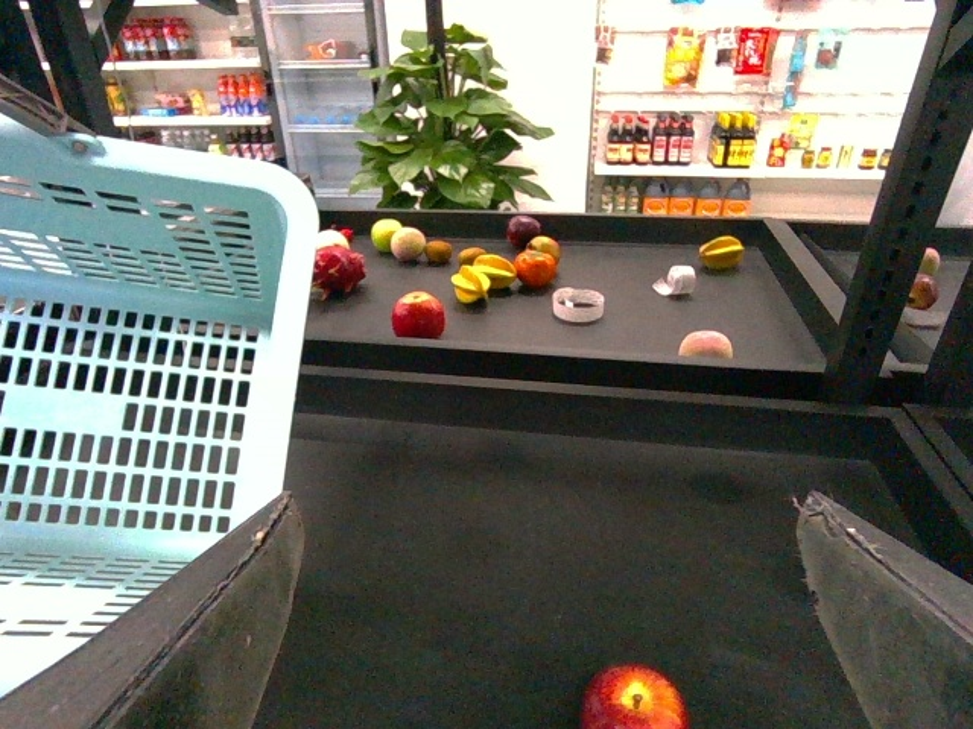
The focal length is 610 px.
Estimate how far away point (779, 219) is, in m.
1.469
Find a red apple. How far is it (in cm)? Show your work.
Position in the image: (630, 697)
Opposite edges: (586, 696), (680, 696)
Apparent size = 680 - 586 = 94 px
True size ≈ 7.3 cm
Depth = focal length × true size / apparent size = 610 × 7.3 / 94 = 47.4 cm
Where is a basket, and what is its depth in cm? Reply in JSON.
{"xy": [157, 266], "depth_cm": 41.6}
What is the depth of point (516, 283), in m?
1.297
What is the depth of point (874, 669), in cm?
8.2
